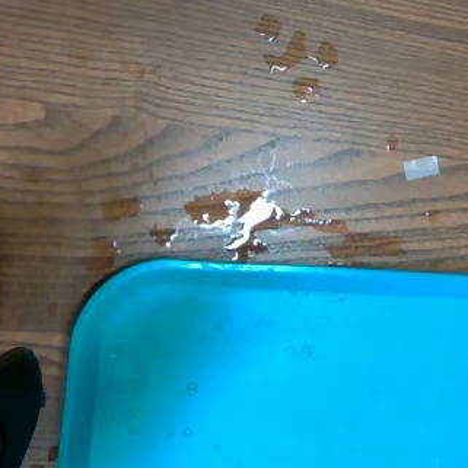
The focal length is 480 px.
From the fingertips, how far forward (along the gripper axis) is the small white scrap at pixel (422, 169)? Approximately 8.7 inches.
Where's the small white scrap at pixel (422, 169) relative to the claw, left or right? Right.
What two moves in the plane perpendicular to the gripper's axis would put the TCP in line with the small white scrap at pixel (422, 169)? Right 3.9 inches, down 1.7 inches.
